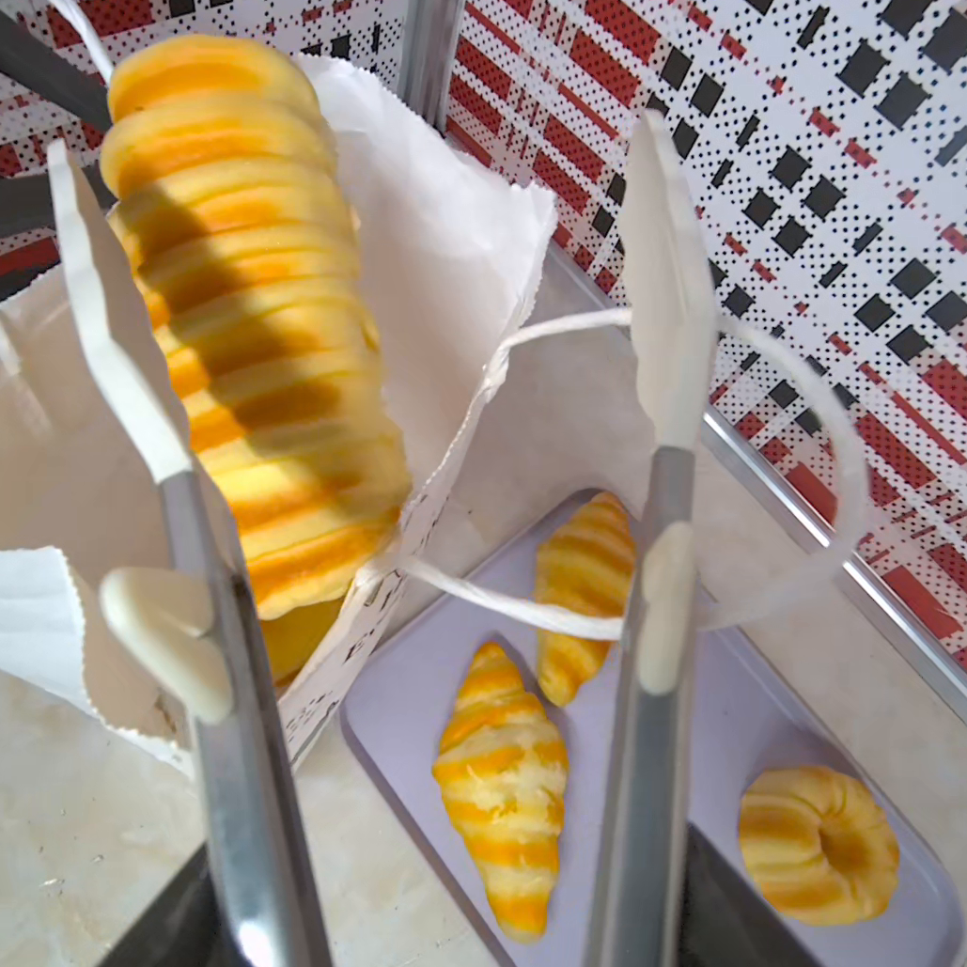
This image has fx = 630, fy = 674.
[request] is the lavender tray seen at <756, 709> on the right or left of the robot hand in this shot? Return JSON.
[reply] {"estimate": "right"}
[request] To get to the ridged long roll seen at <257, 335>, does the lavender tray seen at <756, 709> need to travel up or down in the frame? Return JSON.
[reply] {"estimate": "up"}
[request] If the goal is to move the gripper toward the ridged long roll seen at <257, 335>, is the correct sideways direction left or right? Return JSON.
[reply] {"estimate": "left"}
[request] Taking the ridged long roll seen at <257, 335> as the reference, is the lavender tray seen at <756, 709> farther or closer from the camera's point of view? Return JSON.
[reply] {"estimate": "farther"}
